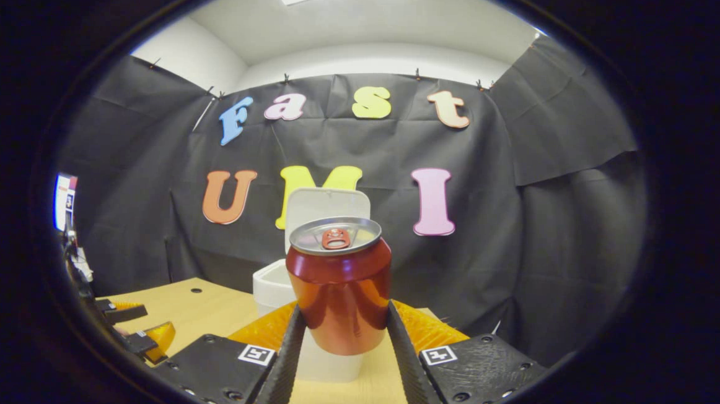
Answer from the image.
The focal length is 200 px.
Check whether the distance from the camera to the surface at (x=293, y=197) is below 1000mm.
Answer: yes
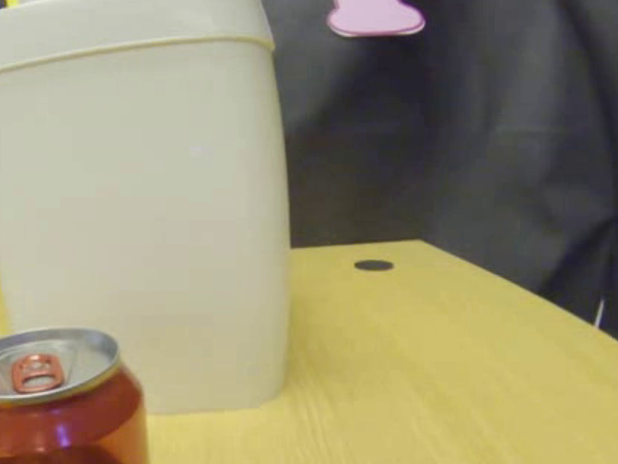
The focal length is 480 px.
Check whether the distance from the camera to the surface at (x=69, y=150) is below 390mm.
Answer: yes
